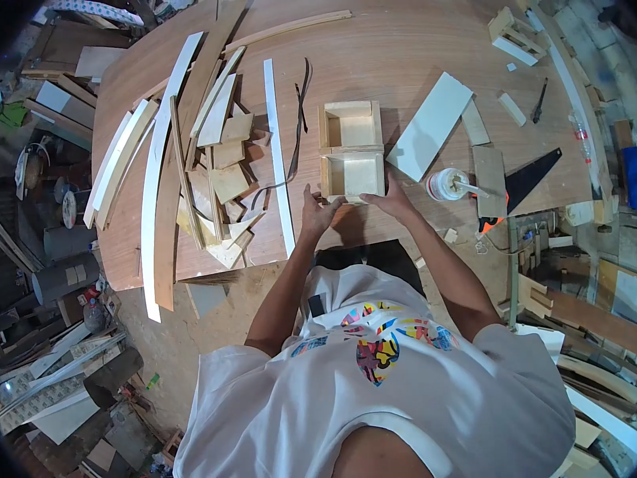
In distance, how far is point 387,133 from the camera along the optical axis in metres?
0.61

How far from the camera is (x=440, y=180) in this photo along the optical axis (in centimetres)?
51.2

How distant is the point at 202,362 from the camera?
0.31 meters

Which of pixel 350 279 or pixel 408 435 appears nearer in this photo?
pixel 408 435

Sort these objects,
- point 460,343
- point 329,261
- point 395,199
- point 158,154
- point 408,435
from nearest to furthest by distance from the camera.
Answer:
point 408,435 < point 460,343 < point 395,199 < point 158,154 < point 329,261

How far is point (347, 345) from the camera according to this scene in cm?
30.2

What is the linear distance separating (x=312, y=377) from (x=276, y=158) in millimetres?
575

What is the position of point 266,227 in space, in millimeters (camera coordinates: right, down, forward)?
(-148, -33, 686)

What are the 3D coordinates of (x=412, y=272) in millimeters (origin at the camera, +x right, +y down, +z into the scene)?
(254, 91, 627)

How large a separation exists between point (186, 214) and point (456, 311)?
76.6 cm

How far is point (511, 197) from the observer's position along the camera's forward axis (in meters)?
0.58

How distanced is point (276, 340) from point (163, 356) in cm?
214.5

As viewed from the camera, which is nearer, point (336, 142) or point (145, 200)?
point (336, 142)

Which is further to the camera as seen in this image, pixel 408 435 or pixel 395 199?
pixel 395 199

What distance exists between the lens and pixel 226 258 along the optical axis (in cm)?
70.2

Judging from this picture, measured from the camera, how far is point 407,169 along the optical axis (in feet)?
1.98

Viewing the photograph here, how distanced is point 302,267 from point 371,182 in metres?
0.29

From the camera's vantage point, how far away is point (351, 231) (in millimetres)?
657

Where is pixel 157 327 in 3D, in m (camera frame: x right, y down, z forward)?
(-1.372, 0.730, 1.643)

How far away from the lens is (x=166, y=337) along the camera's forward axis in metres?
1.68

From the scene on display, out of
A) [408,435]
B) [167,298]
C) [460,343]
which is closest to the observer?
[408,435]

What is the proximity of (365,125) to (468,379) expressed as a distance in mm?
601

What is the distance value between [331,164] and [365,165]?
8.9 centimetres
